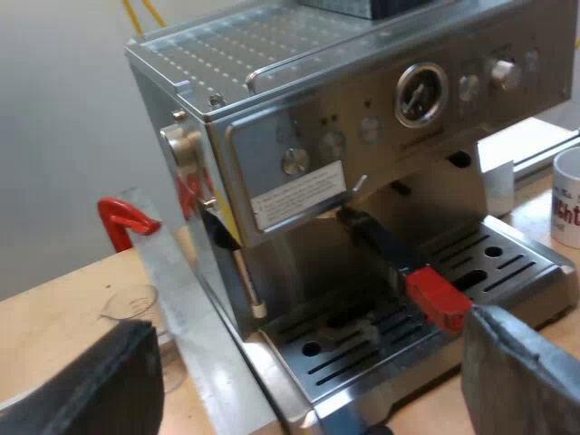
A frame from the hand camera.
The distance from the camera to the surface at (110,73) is 101cm.
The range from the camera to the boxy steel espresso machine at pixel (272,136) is 34cm.
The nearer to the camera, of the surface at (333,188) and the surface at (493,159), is the surface at (333,188).
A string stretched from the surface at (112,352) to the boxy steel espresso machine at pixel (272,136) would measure 26cm.
